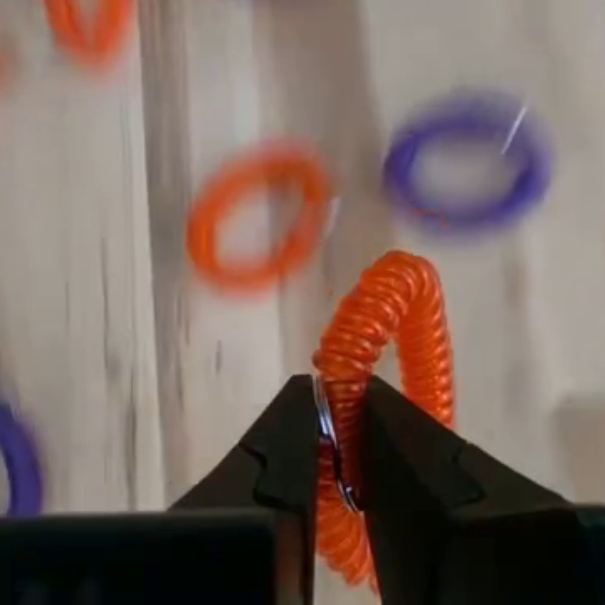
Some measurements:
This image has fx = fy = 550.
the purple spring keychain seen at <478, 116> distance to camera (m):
0.214
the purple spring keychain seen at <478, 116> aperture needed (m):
0.063
